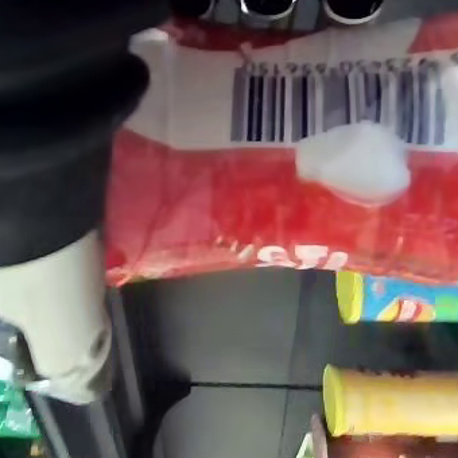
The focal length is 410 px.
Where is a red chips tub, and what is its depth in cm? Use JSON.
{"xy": [364, 150], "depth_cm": 8.2}
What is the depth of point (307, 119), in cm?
8.6
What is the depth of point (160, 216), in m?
0.086
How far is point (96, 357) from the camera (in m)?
0.083
